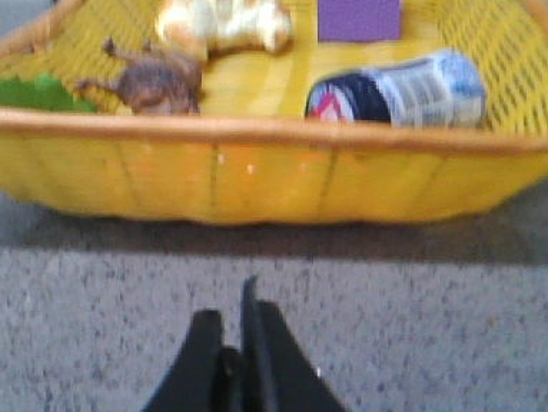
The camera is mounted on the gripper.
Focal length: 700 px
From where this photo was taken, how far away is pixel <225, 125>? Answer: About 25.6 cm.
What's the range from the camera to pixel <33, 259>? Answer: The camera is 29.8 cm from pixel <33, 259>.
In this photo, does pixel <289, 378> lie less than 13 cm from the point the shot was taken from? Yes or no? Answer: yes
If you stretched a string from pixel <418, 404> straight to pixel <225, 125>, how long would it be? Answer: Roughly 11.4 cm.
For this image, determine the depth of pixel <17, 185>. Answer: Maybe 29.8 cm.
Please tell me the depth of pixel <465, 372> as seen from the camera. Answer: Estimated at 23.8 cm.
